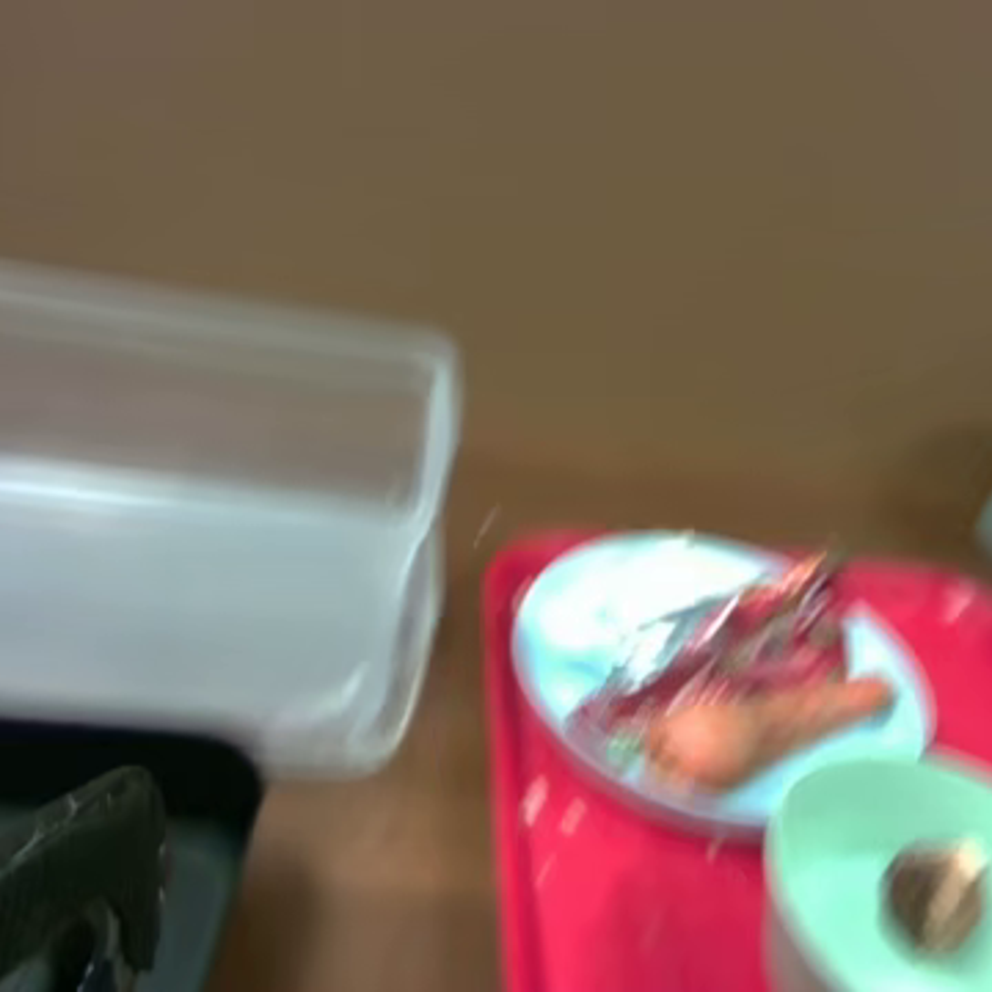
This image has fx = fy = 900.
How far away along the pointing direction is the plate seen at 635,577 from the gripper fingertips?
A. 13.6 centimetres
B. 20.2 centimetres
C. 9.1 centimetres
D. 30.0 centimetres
D.
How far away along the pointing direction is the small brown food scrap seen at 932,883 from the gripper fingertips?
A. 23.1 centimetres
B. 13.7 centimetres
B.
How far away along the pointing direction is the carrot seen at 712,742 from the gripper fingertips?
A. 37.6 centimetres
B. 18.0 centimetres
B.
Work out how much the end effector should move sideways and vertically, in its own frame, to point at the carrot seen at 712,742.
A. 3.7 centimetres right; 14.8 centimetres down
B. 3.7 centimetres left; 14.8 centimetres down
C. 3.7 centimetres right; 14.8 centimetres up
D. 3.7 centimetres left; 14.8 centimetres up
A.
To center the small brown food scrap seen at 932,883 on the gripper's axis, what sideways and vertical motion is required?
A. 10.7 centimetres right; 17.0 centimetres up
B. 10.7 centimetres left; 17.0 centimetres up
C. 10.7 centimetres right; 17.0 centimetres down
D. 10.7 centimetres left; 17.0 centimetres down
C.
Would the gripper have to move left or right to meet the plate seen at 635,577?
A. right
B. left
A.
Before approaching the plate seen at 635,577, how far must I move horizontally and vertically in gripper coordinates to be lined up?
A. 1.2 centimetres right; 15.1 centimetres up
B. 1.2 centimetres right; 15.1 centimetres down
B.
